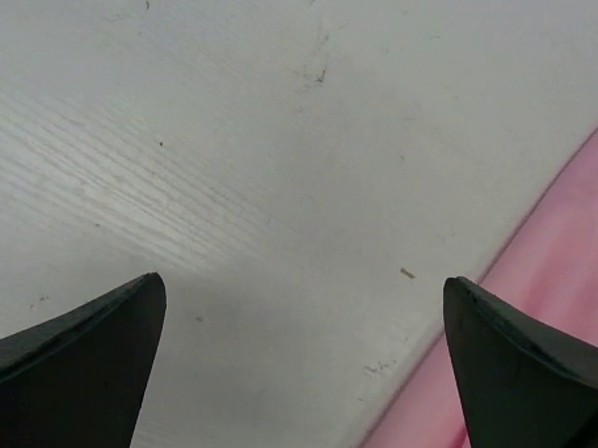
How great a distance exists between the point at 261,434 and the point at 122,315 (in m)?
0.174

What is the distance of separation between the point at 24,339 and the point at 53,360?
11mm

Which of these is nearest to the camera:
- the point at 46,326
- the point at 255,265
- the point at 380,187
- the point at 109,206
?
the point at 46,326

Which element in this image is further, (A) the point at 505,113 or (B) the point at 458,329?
(A) the point at 505,113

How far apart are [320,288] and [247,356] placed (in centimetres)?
5.3

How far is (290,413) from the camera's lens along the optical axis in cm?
27.4

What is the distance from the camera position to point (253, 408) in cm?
26.8

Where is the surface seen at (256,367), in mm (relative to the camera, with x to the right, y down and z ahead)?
(-22, 75, 269)

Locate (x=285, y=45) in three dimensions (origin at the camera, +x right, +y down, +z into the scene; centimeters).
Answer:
(-0.7, -9.7, 28.1)

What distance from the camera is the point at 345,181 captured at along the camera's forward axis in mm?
290

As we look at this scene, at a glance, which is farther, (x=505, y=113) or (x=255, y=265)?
(x=505, y=113)

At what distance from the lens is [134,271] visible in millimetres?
251

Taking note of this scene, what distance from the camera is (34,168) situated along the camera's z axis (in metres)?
0.237

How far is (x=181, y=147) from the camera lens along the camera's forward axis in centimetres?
26.0

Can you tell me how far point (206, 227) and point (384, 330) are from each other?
11.8 centimetres

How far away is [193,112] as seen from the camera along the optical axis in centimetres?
26.3

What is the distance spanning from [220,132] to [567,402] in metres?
0.222

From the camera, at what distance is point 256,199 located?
27.2cm

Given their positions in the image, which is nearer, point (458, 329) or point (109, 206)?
point (458, 329)

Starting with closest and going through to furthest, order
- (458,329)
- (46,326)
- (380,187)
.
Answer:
(46,326), (458,329), (380,187)

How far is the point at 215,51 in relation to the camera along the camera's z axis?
0.268 meters

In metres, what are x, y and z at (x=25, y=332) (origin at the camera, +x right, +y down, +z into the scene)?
(-0.053, 0.021, 0.101)

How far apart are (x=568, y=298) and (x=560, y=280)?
1.4cm
